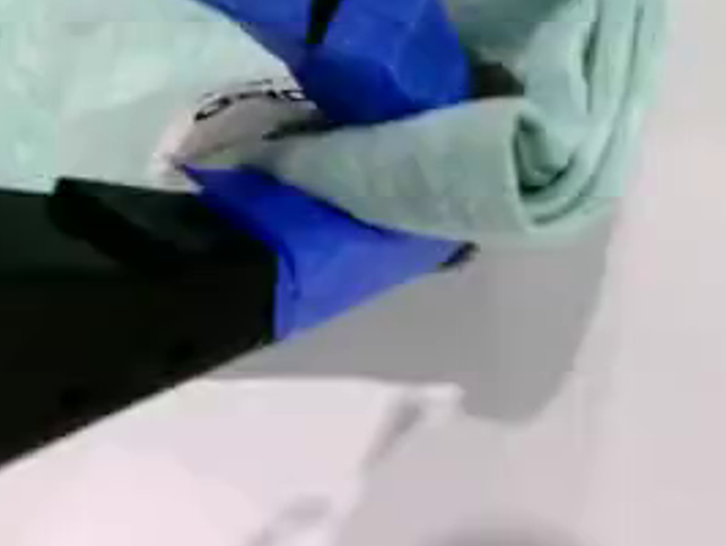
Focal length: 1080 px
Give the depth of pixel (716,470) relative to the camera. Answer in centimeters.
About 11 centimeters.
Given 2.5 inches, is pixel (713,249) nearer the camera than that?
Nope.
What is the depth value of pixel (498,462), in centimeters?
13 centimeters, roughly.
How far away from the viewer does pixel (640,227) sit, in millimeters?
The depth is 118 millimeters.
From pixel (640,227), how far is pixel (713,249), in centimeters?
1 centimeter or so.
